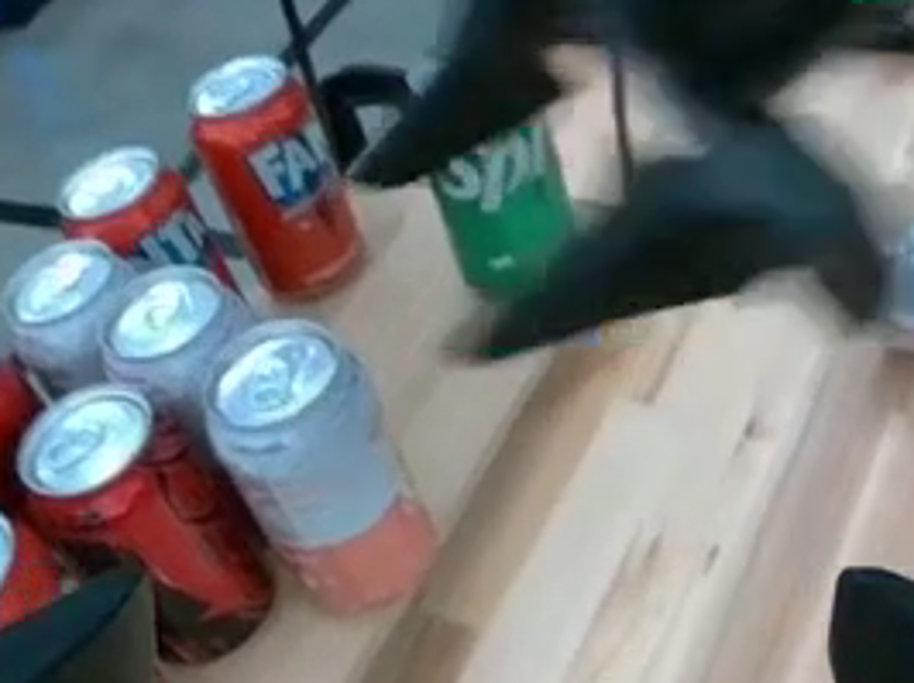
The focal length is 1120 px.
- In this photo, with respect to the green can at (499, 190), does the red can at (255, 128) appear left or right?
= left
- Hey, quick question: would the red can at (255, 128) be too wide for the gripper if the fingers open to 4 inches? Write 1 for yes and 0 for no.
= 0
